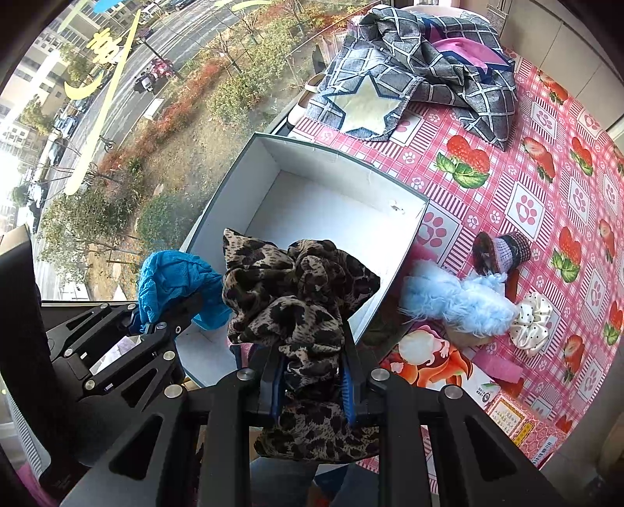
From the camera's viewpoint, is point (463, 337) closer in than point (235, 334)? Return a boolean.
false
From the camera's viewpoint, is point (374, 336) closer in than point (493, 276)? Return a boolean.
false
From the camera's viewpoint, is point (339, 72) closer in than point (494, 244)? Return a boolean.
false
